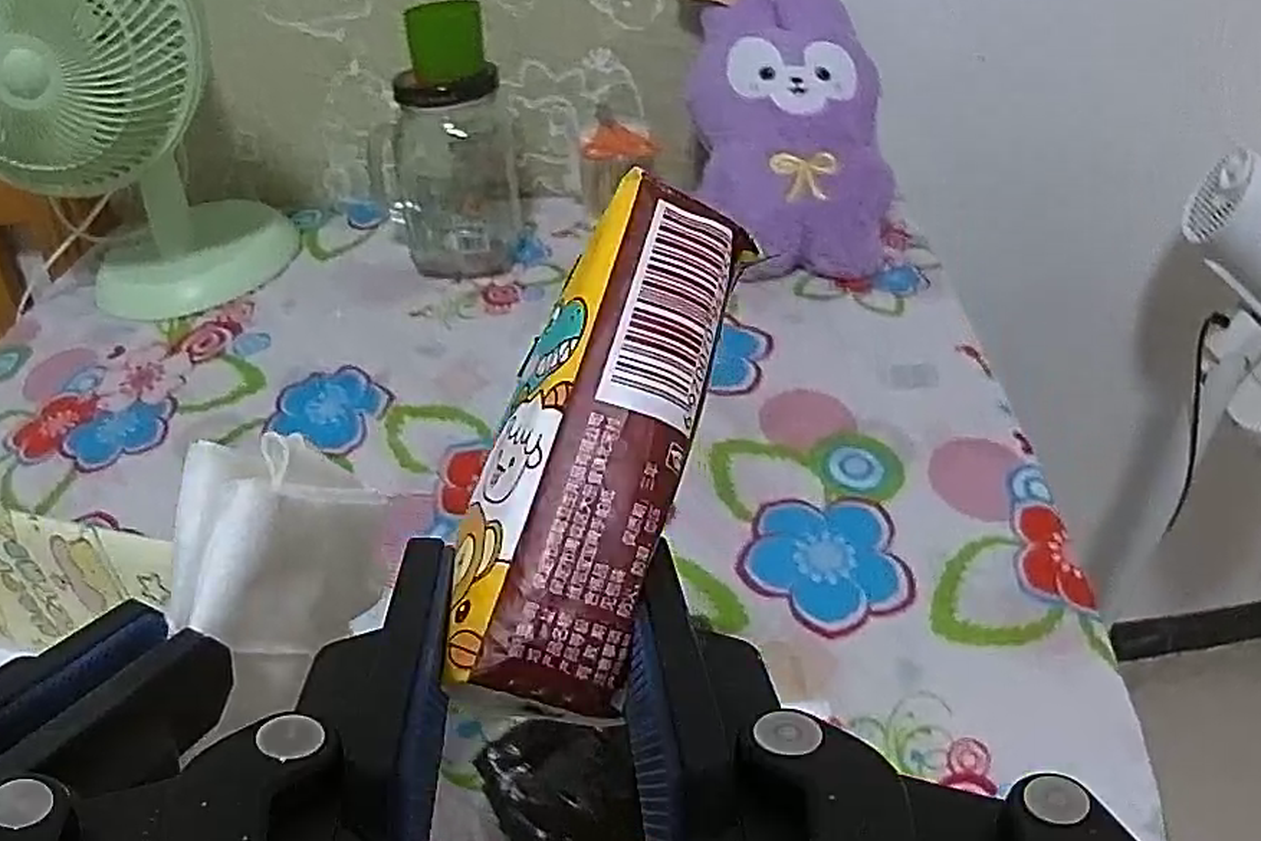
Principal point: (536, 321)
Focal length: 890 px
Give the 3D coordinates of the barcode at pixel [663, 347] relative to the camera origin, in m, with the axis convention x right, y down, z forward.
(0.017, 0.001, 0.111)

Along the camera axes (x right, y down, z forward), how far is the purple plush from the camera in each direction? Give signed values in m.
(0.168, -0.171, 0.559)

